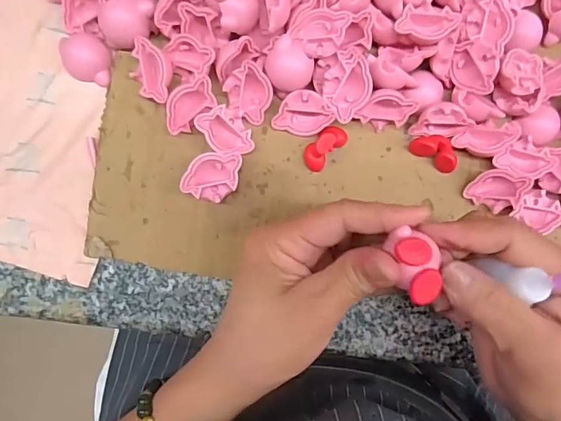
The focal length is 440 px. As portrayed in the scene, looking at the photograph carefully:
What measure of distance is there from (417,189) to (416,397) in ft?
0.556

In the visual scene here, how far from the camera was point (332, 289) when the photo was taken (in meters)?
0.210

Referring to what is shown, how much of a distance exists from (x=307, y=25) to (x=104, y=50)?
125 mm

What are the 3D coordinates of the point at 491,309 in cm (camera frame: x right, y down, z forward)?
(9.6, 4.5, 19.8)

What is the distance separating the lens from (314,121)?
271 mm

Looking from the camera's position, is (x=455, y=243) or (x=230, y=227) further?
(x=230, y=227)

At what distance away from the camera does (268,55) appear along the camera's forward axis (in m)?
0.257

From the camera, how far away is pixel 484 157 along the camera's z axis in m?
0.280

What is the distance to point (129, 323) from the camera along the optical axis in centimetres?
27.0

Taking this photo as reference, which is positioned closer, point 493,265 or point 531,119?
point 493,265

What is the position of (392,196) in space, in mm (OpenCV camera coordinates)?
(73, -9, 283)

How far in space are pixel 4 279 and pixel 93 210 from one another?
0.220 ft

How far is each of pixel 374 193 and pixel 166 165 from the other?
133mm

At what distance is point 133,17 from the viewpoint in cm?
25.3

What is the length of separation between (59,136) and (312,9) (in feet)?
0.562

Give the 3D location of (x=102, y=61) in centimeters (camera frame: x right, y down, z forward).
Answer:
(-10.9, -9.1, 27.2)

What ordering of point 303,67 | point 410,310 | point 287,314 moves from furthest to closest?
point 410,310, point 303,67, point 287,314

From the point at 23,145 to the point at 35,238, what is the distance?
0.189ft

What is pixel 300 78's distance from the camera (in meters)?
0.261

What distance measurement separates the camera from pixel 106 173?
269 mm

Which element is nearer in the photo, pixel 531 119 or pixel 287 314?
pixel 287 314

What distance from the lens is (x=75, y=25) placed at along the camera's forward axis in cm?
27.0

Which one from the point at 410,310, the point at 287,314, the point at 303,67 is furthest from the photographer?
the point at 410,310
